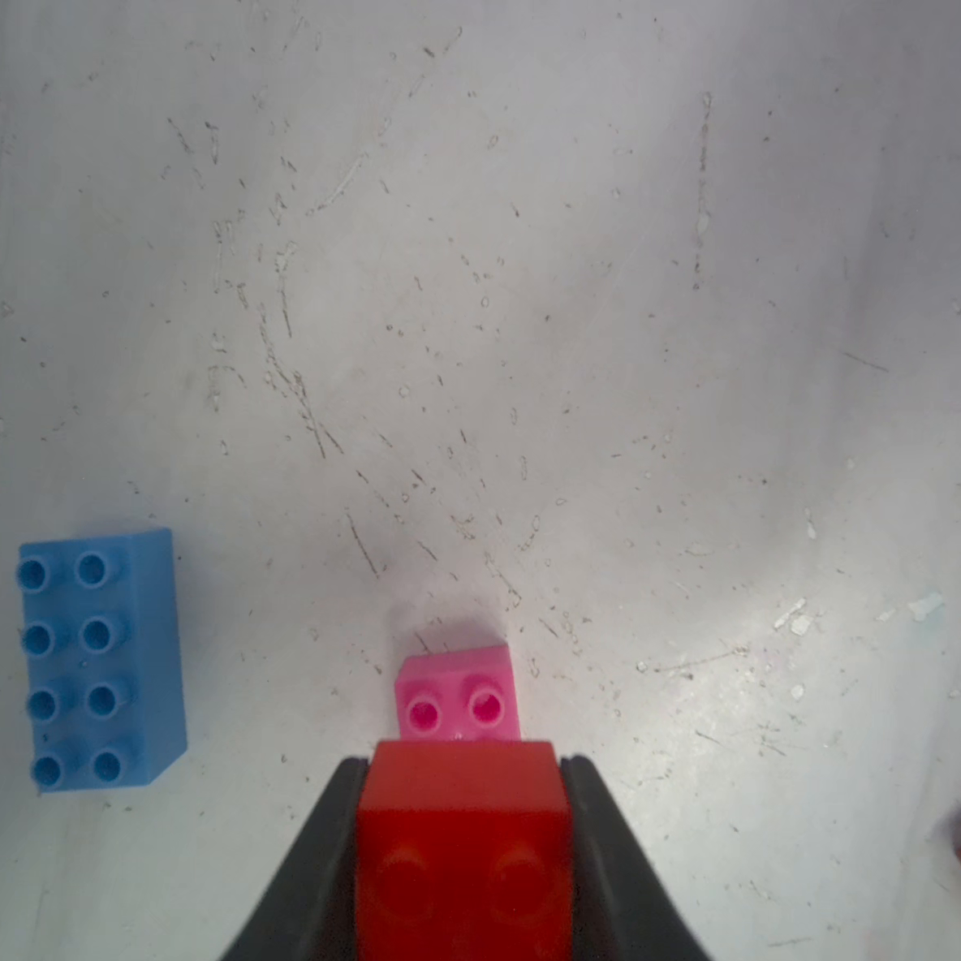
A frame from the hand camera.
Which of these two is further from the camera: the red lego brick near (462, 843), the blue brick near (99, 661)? The blue brick
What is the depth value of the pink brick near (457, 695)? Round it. About 14 centimetres
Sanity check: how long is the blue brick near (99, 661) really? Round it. About 6 centimetres
